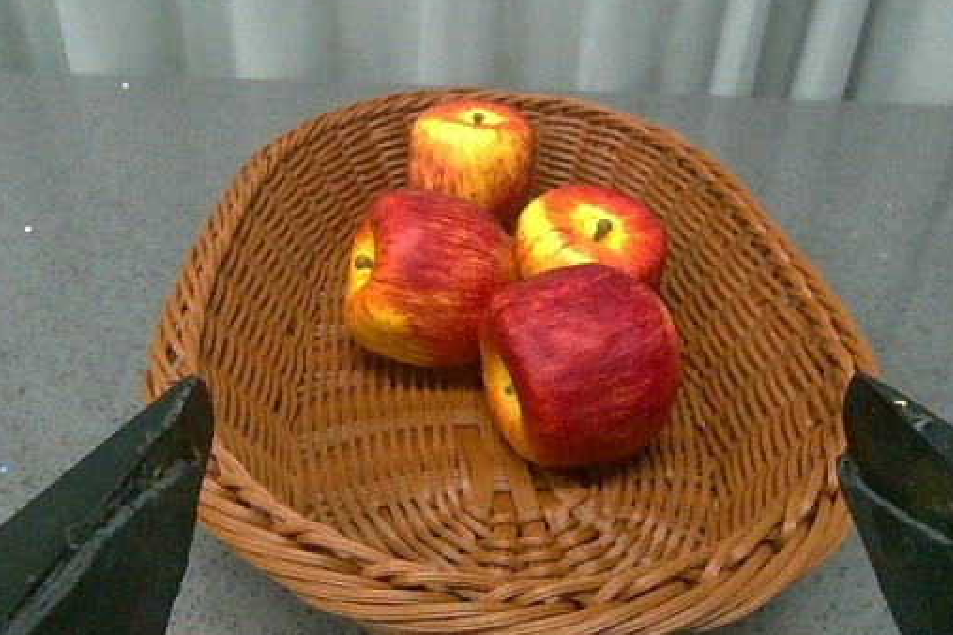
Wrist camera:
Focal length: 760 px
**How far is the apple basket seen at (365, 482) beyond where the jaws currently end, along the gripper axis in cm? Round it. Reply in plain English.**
About 11cm, forward only.

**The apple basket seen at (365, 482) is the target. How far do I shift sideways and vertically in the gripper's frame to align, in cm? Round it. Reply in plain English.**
You'd move 4cm to the left and 14cm down.

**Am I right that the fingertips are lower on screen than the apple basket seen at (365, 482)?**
No.

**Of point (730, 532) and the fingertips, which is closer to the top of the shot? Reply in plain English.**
The fingertips are closer to the top edge than point (730, 532).

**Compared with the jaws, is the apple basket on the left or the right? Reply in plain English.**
Easy: left.

